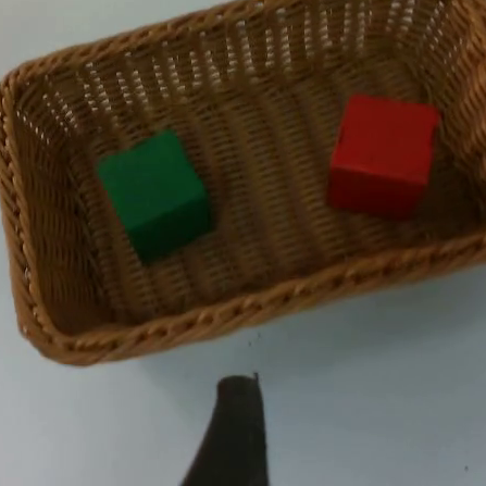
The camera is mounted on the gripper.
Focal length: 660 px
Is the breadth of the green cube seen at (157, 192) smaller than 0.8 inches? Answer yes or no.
no
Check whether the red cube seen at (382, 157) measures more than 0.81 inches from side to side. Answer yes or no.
yes
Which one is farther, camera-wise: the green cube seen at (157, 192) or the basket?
basket
